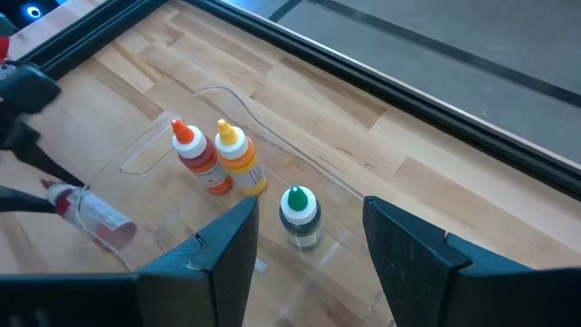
Operator: How much is the distance from the spot at pixel (x=276, y=203) to the spot at pixel (x=40, y=266) (centimetres)?
Robot: 27.4 centimetres
Operator: If I'm looking through this camera, how far away is the spot at pixel (x=40, y=266) (centimetres)?
Robot: 32.7 centimetres
Operator: Tell which is farther away: the spot at pixel (x=546, y=74) or the spot at pixel (x=203, y=43).
Robot: the spot at pixel (x=546, y=74)
